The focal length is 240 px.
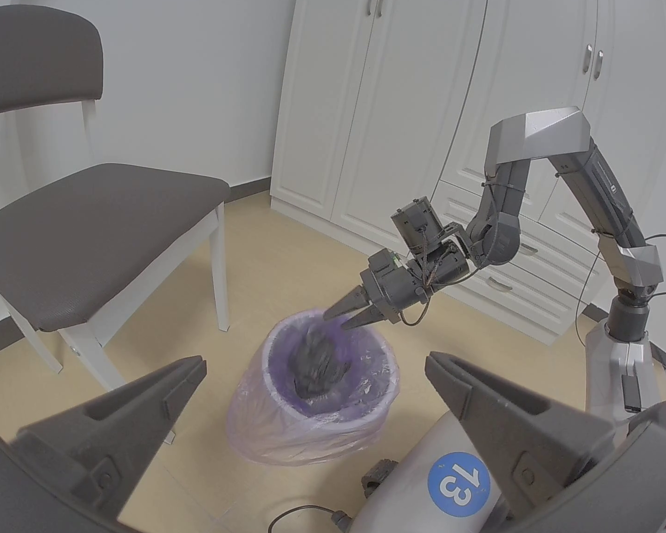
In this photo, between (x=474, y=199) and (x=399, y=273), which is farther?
(x=474, y=199)

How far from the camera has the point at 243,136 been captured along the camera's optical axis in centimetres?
112.9

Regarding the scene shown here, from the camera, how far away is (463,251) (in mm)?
308

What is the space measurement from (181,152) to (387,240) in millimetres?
1003

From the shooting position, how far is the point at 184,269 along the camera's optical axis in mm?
794

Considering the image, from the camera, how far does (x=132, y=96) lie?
557 millimetres

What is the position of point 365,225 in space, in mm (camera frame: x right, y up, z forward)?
(146, 184, 1069)

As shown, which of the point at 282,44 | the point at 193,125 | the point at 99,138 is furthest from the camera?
the point at 282,44

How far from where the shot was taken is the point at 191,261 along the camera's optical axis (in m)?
0.838

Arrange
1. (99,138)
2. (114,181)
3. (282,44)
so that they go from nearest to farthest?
(114,181) → (99,138) → (282,44)

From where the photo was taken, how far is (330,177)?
1044 mm

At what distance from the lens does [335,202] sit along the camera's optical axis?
3.583 ft

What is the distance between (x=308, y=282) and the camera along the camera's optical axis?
0.906 meters

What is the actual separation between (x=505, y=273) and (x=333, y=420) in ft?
2.894

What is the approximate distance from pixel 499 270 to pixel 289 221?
1.009 m

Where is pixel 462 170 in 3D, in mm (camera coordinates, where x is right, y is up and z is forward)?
(473, 333, 774)

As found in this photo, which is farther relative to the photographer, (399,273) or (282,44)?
(282,44)

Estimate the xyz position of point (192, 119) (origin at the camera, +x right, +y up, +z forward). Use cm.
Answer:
(-61.2, 64.0, 82.8)

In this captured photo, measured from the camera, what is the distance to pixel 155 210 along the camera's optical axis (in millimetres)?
280

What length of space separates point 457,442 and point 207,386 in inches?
20.92

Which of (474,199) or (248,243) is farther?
(248,243)

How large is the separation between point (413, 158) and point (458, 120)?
0.219m

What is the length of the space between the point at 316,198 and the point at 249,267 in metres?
0.475
